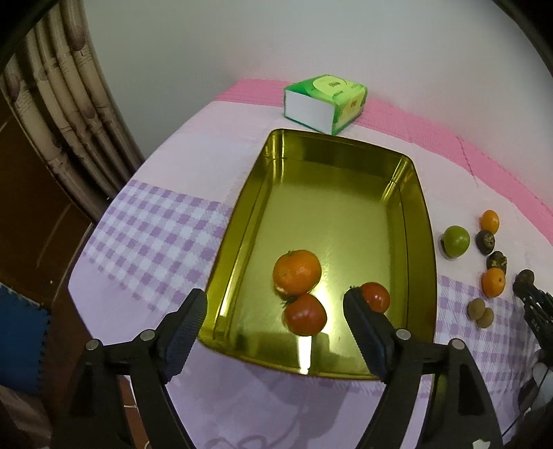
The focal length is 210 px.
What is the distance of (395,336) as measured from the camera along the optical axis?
6.8cm

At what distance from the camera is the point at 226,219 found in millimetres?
227

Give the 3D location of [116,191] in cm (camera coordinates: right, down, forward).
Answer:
(-78.8, -21.6, 82.9)

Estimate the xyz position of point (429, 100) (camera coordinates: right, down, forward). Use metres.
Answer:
(0.349, -0.303, 0.314)

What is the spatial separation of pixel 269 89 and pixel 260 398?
533 mm

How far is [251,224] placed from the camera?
21.9 cm

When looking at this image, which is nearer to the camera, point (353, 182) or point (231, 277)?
point (231, 277)

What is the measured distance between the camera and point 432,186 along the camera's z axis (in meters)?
0.25

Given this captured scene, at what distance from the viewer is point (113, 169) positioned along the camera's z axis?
78.1cm

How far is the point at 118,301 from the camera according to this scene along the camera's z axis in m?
0.18

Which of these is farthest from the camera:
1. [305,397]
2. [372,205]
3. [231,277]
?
[372,205]

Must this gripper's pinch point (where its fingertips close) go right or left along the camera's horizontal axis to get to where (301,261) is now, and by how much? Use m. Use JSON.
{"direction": "right", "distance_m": 0.021}

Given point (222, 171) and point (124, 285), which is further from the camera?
point (222, 171)

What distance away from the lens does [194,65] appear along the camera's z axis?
0.44 meters

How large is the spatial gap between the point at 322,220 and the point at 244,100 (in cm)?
32.7

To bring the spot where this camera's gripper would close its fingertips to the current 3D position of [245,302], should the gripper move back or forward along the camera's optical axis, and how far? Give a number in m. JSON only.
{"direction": "forward", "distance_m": 0.052}

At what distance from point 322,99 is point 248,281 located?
26.6 cm

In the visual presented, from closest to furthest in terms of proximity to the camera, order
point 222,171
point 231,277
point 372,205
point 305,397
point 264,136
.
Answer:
point 305,397 → point 231,277 → point 372,205 → point 222,171 → point 264,136

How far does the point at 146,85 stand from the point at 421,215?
0.87 metres

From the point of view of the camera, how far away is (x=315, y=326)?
151mm

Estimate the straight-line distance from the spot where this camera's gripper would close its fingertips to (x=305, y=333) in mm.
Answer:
52

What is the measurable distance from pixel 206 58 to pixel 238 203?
0.53m

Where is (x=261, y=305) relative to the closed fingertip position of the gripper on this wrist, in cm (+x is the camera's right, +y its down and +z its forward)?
(-1.2, 2.7, 5.1)

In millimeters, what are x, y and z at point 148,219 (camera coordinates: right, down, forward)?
(-158, -19, 232)

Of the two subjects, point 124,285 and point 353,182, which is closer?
point 124,285

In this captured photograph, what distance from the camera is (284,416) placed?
131 mm

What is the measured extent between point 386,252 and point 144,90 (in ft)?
2.88
